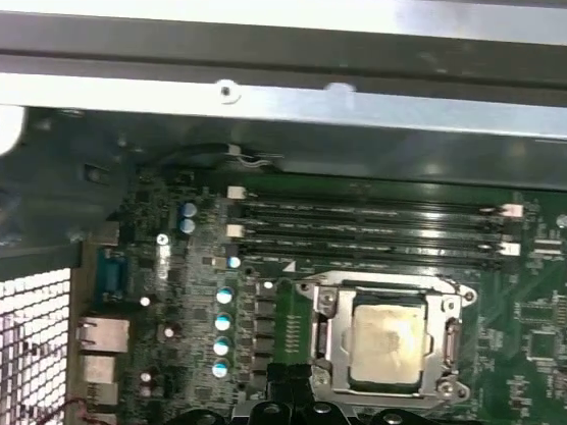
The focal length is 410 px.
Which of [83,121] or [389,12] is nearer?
[83,121]

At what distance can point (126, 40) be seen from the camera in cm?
8.0

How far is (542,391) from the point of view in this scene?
234 mm

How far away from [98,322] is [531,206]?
0.802 feet

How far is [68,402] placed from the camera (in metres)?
0.189

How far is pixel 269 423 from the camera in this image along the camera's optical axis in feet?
0.337

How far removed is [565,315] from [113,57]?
266 millimetres

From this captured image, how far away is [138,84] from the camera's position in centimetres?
8.1

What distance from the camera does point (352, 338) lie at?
22.3cm

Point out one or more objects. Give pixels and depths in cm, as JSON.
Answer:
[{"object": "silvery cpu cover", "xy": [447, 335], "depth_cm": 22.6}]

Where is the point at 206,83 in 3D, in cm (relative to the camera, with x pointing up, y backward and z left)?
(2.6, -8.1, 1.6)

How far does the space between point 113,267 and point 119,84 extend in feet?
0.522

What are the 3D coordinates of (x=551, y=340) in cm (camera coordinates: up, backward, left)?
(-7.4, -23.5, -15.3)

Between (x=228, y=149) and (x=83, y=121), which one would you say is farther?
(x=228, y=149)

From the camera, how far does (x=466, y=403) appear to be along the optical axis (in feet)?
0.761

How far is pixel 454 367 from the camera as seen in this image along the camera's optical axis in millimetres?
228

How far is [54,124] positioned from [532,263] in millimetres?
248
